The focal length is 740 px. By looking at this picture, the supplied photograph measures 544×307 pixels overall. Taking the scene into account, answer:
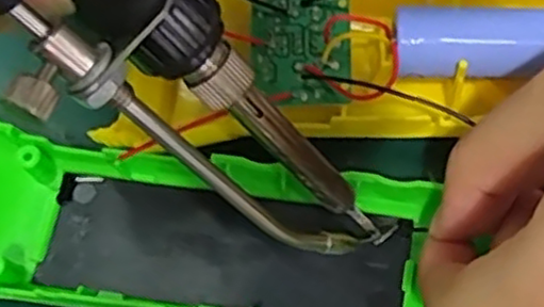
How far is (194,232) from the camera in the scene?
19.7 cm

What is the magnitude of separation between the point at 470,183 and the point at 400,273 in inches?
1.60

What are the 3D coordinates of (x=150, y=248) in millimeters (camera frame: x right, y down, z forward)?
(-30, 25, 196)

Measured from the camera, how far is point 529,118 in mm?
139

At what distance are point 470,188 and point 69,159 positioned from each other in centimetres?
10.5

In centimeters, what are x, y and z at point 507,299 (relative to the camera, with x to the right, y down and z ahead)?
(3.8, 2.4, 11.5)

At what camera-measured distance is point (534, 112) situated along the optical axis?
138 millimetres

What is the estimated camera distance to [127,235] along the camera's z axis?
0.651 feet

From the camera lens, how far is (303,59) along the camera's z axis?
0.622 feet

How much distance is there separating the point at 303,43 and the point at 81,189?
7.0 cm

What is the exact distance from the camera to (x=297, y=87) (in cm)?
18.7

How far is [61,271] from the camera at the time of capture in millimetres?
197

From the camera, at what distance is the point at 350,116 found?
187 millimetres

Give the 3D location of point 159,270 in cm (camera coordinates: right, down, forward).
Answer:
(-2.8, 3.0, 19.5)

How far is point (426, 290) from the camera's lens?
0.519 feet
